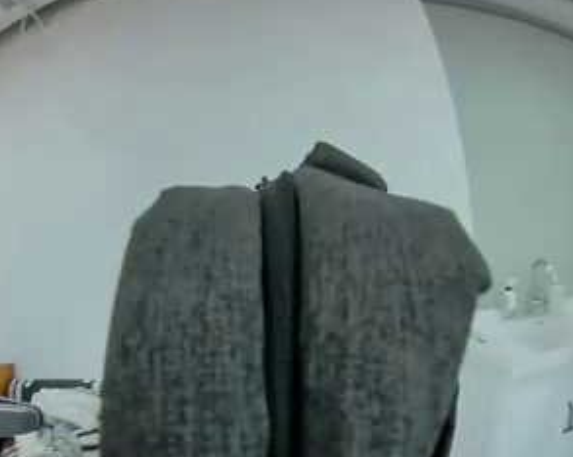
From where this photo was taken, how far away is the grey fabric near (198, 372) (m)?
Approx. 0.05 m

What's the as-the-crow-flies distance from the surface at (104, 118) to the grey fabric near (198, 372) (m)?
Approx. 1.51 m

What's the distance to the surface at (165, 61) from the camera position (m)?
Approx. 1.25 m

If I drew a straight line from the surface at (147, 180) to the surface at (468, 120), how long would it be (m)?
Approx. 1.58 m

Does the surface at (501, 227) appear deeper in the image than the surface at (147, 180)?
Yep

Of the surface at (112, 217) and the surface at (497, 415), which lies nearer to the camera?
The surface at (497, 415)

How far into the scene is the surface at (104, 118), counting from the camera (m)?
Approx. 1.21 m

Work out how far the surface at (468, 120) is from the camera's viewpoint. Use m.
Approx. 1.43 m

